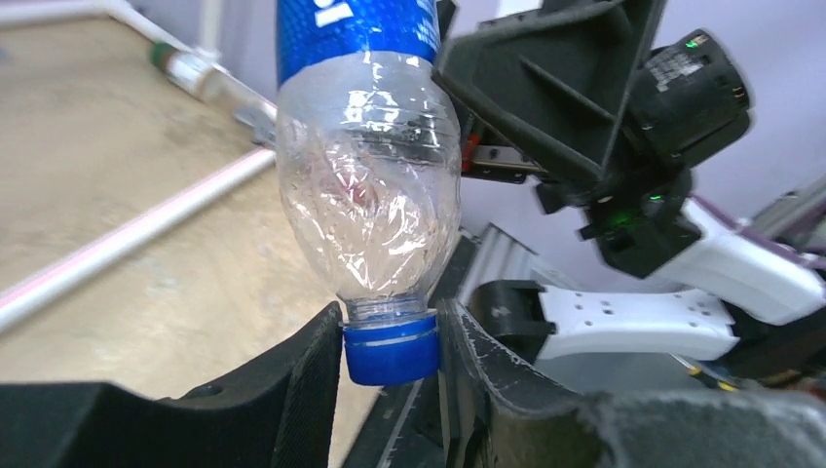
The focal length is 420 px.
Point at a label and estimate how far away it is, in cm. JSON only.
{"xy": [187, 67], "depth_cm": 60.1}
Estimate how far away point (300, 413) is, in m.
0.08
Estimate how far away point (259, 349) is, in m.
0.43
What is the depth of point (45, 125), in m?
0.49
